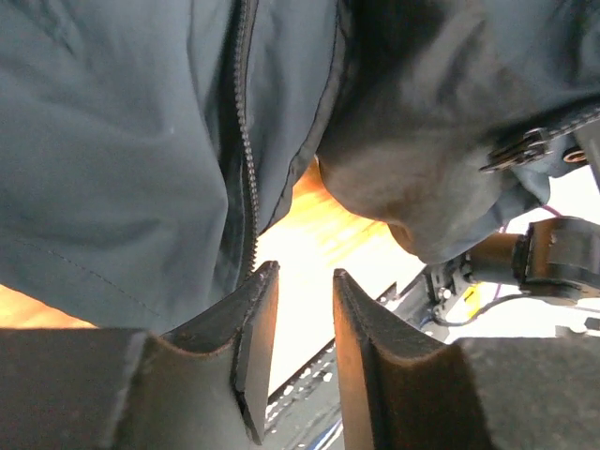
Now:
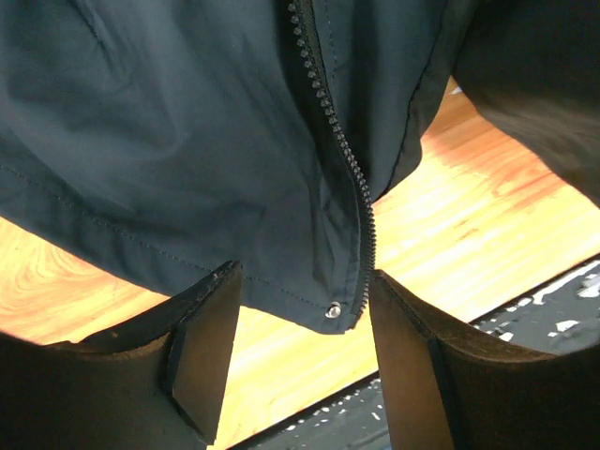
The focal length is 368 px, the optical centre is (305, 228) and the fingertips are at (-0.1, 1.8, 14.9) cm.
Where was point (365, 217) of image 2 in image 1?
[250, 248]
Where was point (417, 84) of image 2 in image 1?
[297, 151]
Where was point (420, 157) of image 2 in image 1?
[291, 208]
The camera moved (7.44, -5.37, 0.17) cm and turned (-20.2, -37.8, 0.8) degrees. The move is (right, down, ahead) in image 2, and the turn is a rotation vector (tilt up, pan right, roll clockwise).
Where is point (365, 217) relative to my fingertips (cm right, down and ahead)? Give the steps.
In image 1: (250, 248)
Lens distortion: small
With the camera's turn undone = (250, 248) rotated by (20.2, 37.8, -0.8) degrees = (518, 102)
Disparity in x = 518 - 365 = 153 px
Pixels from centre = 518 - 305 = 213 px
Depth = (focal length * move right - pixels from centre * move ahead) / disparity = (368 * 7.44 - 213 * 0.17) / 153 = (2737.92 - 36.21) / 153 = 2701.71 / 153 = 17.7 cm
Right of the camera = (x - centre x) * depth / focal length = (365 - 305) * 17.7 / 368 = 2.9 cm
Down from the camera = (y - centre y) * depth / focal length = (217 - 228) * 17.7 / 368 = -0.5 cm
Offset = (right, down, depth) - fingertips = (2.9, -0.5, 17.7) - (-0.1, 1.8, 14.9) = (3.0, -2.3, 2.8) cm
Between the fingers? no
